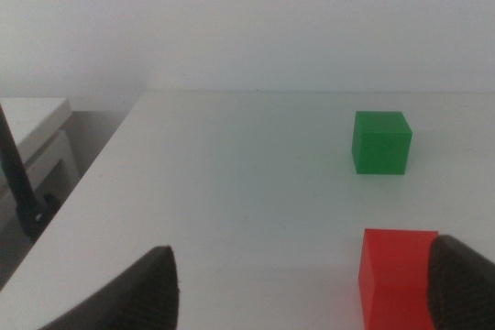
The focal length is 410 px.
claw alignment to the red cube at (394,276) ... 5.7 cm right, 7.8 cm down.
the green cube at (382,141) side relative to gripper (left/right) ... Right.
fingertips → the dark pole ... 43.7 cm.
the green cube at (382,141) along-axis distance ahead of gripper ... 31.4 cm.
